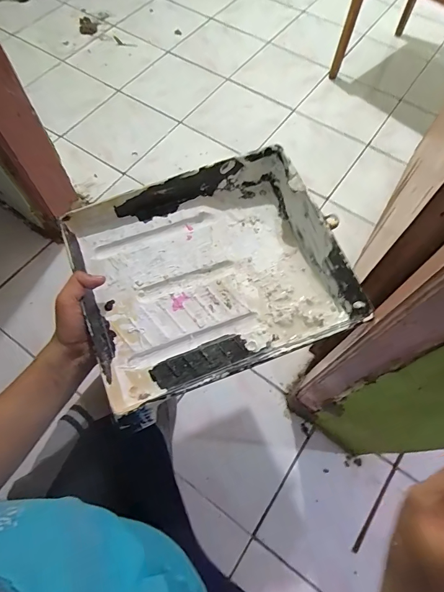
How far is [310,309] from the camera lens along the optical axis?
50.2cm

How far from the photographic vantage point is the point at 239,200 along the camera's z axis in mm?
569

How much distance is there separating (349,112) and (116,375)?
1438mm

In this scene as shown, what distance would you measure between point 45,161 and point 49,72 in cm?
100.3

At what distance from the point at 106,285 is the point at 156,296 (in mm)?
72

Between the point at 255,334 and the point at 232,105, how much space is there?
3.917 ft

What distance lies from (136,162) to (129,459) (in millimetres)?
1052

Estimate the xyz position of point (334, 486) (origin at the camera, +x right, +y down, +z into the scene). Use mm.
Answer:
(256, 433, 798)

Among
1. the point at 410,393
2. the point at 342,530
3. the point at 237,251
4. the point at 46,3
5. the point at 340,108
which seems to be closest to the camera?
the point at 410,393

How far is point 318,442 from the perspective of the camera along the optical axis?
85.3 cm

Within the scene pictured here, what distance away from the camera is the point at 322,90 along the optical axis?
1445 mm

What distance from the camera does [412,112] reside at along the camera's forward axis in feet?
5.464

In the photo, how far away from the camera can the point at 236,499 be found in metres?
0.777

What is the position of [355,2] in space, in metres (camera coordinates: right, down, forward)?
(0.452, -0.994, 1.188)

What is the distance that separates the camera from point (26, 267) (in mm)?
1127

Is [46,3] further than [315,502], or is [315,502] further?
[46,3]

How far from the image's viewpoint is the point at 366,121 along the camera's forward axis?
4.664 ft

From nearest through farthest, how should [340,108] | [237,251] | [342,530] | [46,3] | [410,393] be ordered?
[410,393]
[237,251]
[342,530]
[340,108]
[46,3]

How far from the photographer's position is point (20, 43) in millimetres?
1932

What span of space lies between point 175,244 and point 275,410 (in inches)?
21.38

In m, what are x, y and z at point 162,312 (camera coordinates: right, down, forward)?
(-0.081, 0.022, 0.475)

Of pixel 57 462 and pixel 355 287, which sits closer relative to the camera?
pixel 355 287

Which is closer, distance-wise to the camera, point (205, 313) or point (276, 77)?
point (205, 313)
